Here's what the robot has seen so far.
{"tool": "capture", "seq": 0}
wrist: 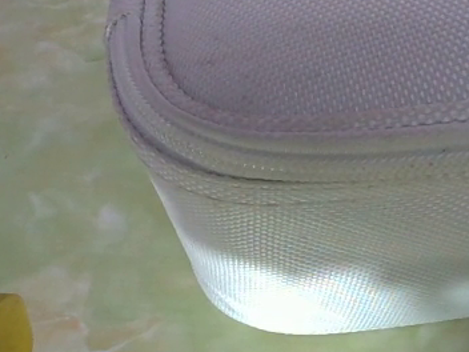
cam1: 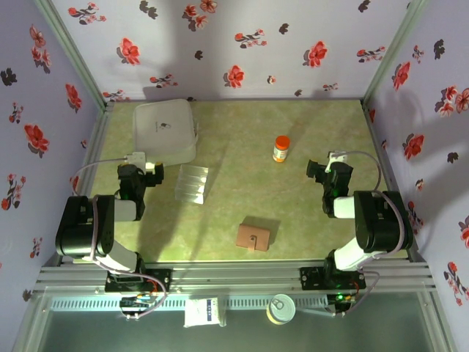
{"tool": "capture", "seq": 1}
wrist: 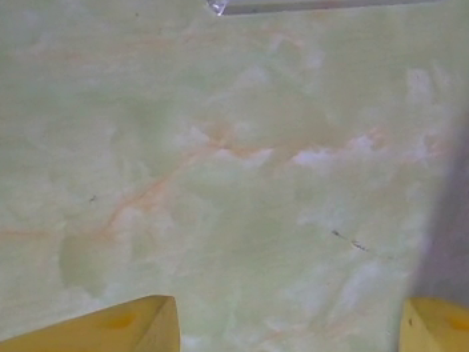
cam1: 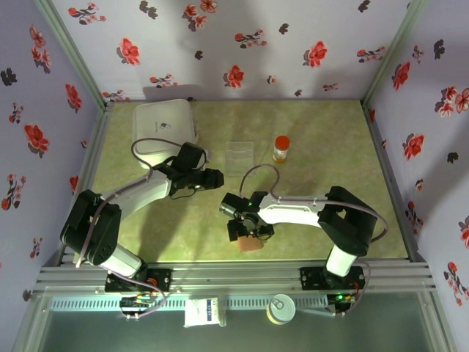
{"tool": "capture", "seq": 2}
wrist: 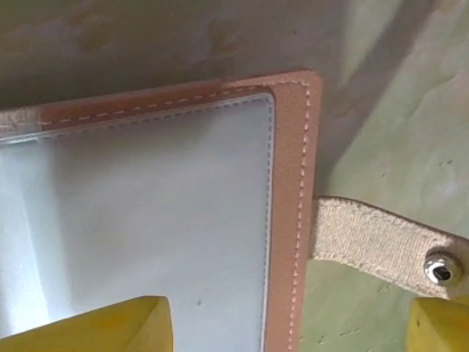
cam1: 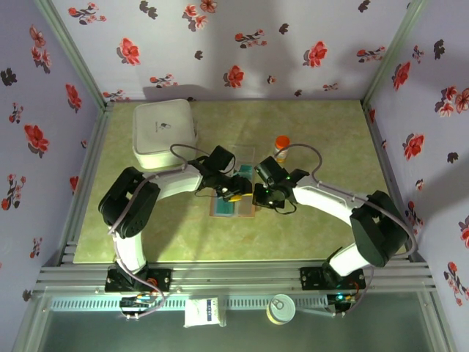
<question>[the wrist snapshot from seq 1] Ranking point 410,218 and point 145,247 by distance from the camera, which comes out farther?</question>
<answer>point 410,218</answer>
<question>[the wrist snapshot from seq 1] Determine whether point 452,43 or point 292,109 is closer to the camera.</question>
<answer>point 292,109</answer>
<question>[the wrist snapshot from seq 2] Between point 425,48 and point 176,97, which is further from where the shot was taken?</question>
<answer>point 425,48</answer>
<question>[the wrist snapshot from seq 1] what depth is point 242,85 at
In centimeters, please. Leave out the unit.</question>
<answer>17.5</answer>
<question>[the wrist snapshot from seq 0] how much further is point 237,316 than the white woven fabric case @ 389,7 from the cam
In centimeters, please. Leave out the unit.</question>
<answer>5.4</answer>
